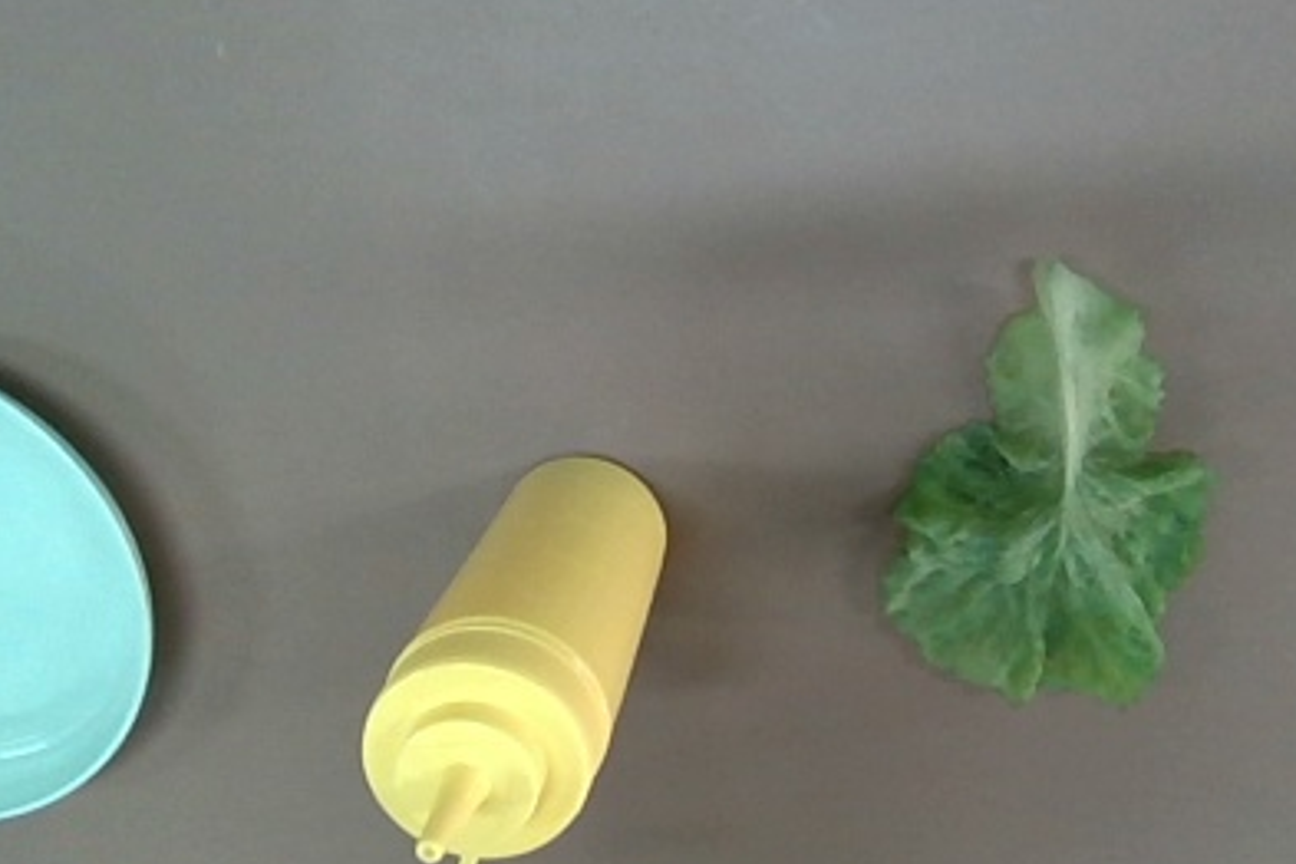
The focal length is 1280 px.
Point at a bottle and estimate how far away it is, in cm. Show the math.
Location: (522, 651)
Edges: (364, 742), (556, 837)
Size in pixels = sqrt((556 - 364)^2 + (837 - 742)^2) = 214 px
Actual size ≈ 5.7 cm
Distance = focal length * actual size / size in pixels = 1280 * 5.7 / 214 = 34.1 cm
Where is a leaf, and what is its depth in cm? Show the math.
Location: (1050, 519)
Edges: (968, 682), (1157, 368)
Size in pixels = sqrt((1157 - 968)^2 + (682 - 368)^2) = 366 px
Actual size ≈ 14.0 cm
Distance = focal length * actual size / size in pixels = 1280 * 14.0 / 366 = 49.0 cm
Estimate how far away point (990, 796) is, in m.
0.527
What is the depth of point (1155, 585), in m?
0.487
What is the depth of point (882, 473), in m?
0.481
